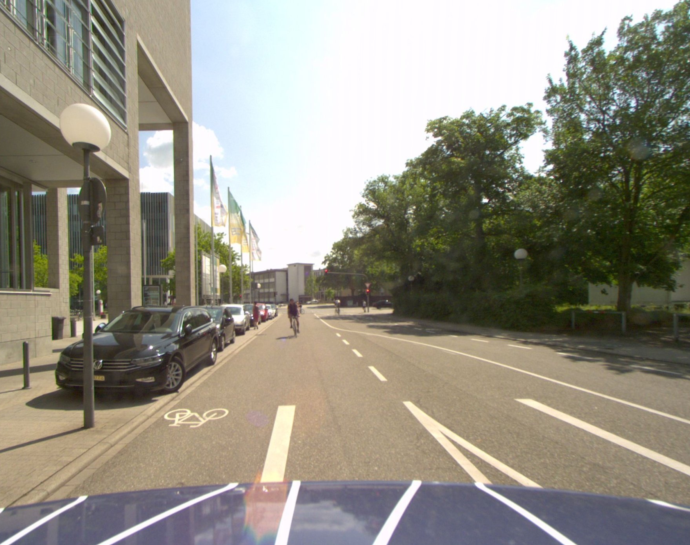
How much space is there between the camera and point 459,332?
18.6m

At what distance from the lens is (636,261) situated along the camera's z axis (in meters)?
19.9

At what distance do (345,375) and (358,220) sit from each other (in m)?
36.8

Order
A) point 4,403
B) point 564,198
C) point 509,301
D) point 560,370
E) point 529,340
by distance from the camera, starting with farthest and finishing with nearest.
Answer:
point 509,301, point 564,198, point 529,340, point 560,370, point 4,403

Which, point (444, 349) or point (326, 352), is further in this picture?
point (444, 349)

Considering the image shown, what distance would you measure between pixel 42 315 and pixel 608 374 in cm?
1400

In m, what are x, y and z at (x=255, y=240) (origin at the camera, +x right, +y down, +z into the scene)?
(-9.52, -3.20, 36.03)

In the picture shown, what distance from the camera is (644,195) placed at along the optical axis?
19970 millimetres

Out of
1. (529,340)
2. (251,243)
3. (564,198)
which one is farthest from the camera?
(251,243)

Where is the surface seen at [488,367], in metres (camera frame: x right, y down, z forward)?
(3.38, 2.36, 9.04)

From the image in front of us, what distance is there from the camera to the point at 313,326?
75.0 ft

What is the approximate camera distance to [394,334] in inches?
686

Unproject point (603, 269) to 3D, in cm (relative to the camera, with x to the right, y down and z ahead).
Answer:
(1376, -2, 2164)

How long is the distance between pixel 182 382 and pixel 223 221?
49.7 feet

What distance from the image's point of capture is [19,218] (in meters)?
8.89

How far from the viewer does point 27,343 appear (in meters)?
8.06

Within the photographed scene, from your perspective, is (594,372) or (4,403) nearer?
(4,403)

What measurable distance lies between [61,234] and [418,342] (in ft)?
50.7

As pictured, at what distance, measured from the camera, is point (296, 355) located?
10799 millimetres

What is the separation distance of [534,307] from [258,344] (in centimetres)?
1289

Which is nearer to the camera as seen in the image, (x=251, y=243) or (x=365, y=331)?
(x=365, y=331)

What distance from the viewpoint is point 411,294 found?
33932 millimetres

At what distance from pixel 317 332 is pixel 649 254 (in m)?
16.7
